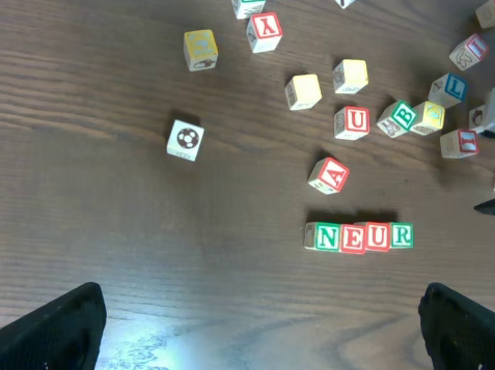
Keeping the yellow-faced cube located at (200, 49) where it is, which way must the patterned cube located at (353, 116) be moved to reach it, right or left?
Left.
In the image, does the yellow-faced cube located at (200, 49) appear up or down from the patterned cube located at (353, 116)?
Up.
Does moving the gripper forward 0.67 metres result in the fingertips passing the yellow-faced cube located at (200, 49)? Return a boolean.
True
